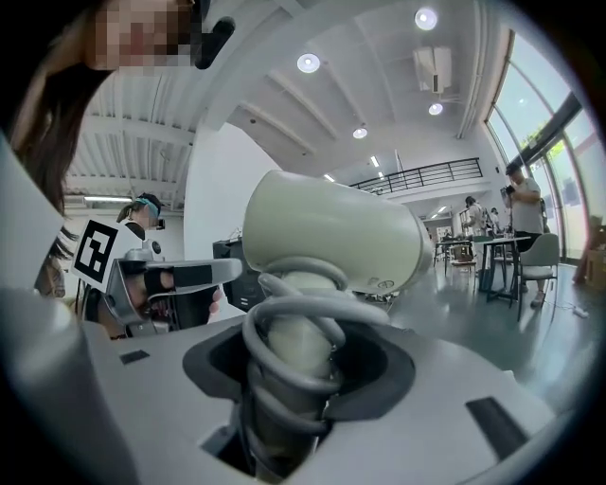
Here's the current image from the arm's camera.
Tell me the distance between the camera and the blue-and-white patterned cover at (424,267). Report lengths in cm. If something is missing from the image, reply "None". None
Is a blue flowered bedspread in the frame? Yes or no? no
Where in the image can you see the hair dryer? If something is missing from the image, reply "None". (331,241)
